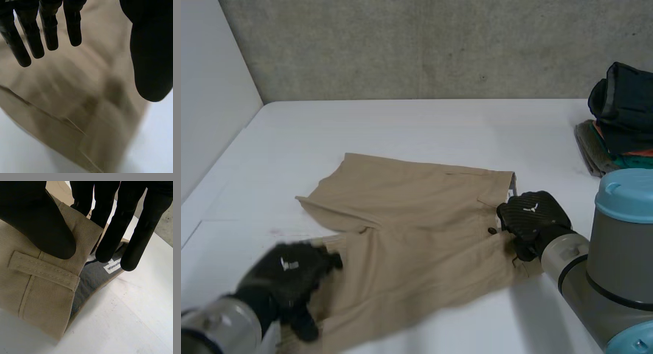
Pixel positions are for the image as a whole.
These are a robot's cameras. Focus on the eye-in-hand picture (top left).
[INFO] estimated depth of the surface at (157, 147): 0.230 meters
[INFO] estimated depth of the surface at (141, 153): 0.225 meters
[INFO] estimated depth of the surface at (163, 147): 0.230 meters
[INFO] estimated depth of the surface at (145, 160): 0.219 meters
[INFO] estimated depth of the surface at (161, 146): 0.230 meters
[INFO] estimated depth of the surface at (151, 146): 0.232 meters
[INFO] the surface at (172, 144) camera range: 0.233 meters
